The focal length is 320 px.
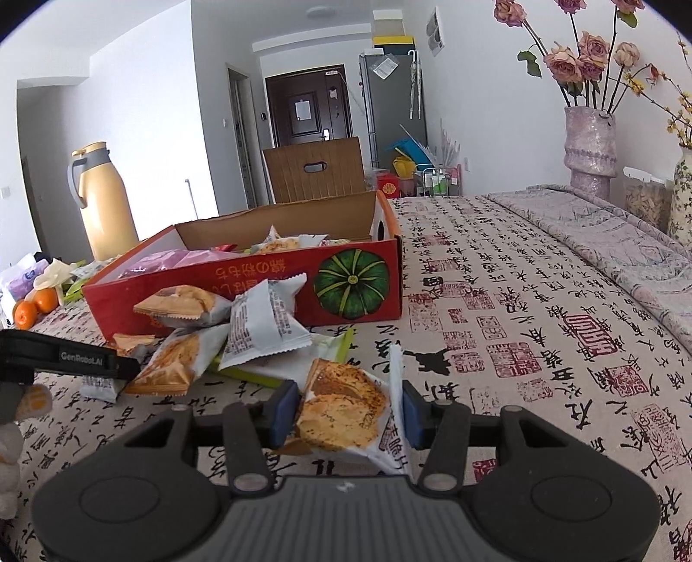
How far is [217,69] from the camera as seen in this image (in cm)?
238.7

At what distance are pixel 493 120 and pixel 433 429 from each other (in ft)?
5.209

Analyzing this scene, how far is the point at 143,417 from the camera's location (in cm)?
18.9

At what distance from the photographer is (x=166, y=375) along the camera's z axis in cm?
16.9

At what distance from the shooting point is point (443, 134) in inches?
82.67

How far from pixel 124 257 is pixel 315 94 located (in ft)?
15.460

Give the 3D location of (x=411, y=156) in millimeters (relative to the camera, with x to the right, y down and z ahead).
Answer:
(539, -1313, 2455)

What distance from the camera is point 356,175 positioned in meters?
1.221

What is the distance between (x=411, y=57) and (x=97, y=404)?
10.836 ft

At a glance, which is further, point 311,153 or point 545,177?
point 311,153

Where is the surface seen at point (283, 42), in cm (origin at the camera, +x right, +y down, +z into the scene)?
(-88.9, -373.7, 321.0)

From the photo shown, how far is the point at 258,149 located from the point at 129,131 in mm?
1795

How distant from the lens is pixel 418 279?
326 millimetres

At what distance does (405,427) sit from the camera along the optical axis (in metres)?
0.105

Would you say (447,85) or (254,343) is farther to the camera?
(447,85)

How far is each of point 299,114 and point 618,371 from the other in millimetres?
4943

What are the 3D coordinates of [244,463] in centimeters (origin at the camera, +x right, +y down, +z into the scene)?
(-2.3, 3.3, 6.2)

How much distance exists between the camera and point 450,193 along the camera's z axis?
1.948m

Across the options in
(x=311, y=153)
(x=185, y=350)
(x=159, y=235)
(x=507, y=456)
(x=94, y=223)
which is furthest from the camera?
(x=311, y=153)

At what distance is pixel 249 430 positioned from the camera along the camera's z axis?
0.077 meters

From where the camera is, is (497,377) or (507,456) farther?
(497,377)

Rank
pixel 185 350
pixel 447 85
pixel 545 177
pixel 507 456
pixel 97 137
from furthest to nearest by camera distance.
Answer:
pixel 97 137 → pixel 447 85 → pixel 545 177 → pixel 185 350 → pixel 507 456

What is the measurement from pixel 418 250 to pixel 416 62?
297.5 centimetres
